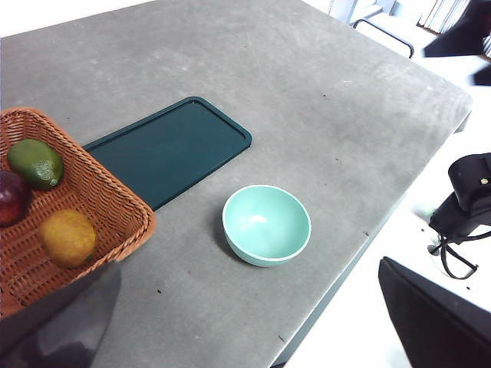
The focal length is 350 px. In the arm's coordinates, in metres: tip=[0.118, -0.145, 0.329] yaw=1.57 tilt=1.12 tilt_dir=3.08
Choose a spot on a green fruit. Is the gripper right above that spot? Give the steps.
Green fruit: pixel (35, 162)
Going straight down, the gripper lands: below the image
Gap right in the image ~ -0.247 m
Gap up in the image ~ 0.263 m
Image right, in the arm's axes = (cos(yaw), sin(yaw)) = (cos(1.57), sin(1.57)) = (0.001, 1.000)
Image up, in the arm's axes = (-sin(yaw), cos(yaw)) = (-1.000, 0.001)
Move = gap right * image right + gap up * image up = -0.247 * (0.001, 1.000) + 0.263 * (-1.000, 0.001) = (-0.263, -0.247) m
Target = tip + move = (0.118, -0.145) + (-0.263, -0.247) = (-0.145, -0.392) m
Distance to move = sqrt((-0.263)**2 + (-0.247)**2) = 0.361 m
Lined up (within 0.02 m)? 0.361 >= 0.02, so no
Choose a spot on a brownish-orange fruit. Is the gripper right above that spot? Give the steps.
Brownish-orange fruit: pixel (67, 237)
Going straight down, the gripper lands: below the image
Gap right in the image ~ -0.177 m
Gap up in the image ~ 0.165 m
Image right, in the arm's axes = (cos(yaw), sin(yaw)) = (cos(1.57), sin(1.57)) = (0.001, 1.000)
Image up, in the arm's axes = (-sin(yaw), cos(yaw)) = (-1.000, 0.001)
Move = gap right * image right + gap up * image up = -0.177 * (0.001, 1.000) + 0.165 * (-1.000, 0.001) = (-0.165, -0.177) m
Target = tip + move = (0.118, -0.145) + (-0.165, -0.177) = (-0.047, -0.322) m
Distance to move = sqrt((-0.165)**2 + (-0.177)**2) = 0.242 m
Lined up (within 0.02 m)? 0.242 >= 0.02, so no
